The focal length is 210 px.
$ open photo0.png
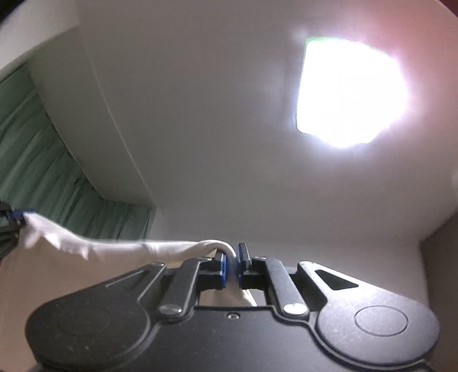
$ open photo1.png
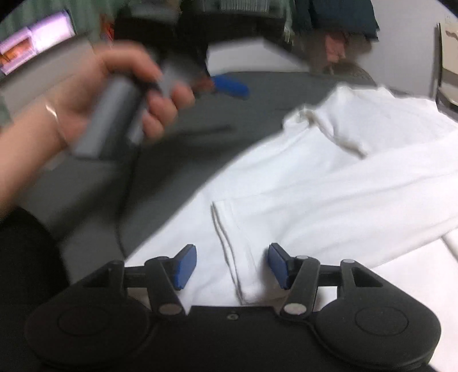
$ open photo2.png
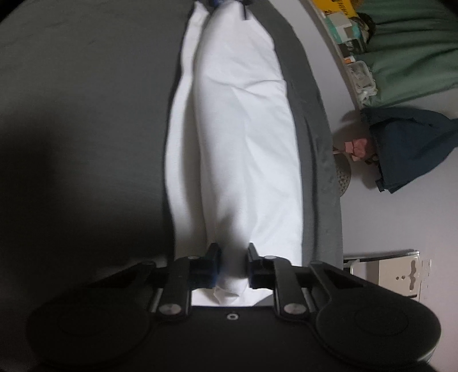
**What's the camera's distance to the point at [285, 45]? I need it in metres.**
0.461 metres.

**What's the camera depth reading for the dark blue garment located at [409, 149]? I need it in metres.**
0.931 metres.

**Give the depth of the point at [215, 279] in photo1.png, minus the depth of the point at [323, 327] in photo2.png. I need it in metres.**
0.095 metres.

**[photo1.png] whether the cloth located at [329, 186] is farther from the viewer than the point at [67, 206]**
No.

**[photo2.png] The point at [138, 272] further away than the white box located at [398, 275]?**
No.

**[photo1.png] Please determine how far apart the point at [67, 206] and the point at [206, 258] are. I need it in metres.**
0.255 metres.

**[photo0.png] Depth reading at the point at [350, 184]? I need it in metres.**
1.050 metres.

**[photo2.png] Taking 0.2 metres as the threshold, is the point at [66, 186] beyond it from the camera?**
No.

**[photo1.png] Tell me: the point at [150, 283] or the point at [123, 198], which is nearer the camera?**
The point at [150, 283].

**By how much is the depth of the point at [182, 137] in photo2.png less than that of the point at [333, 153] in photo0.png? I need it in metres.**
0.732 metres.

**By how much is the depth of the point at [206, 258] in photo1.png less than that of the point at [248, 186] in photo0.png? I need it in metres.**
1.053 metres.

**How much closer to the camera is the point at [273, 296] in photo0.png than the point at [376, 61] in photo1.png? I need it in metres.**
0.993 metres.

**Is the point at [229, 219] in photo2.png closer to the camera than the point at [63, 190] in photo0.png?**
Yes.

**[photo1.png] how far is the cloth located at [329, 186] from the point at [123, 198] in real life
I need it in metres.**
0.237 metres.

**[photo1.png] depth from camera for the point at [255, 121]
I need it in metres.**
0.332 metres.

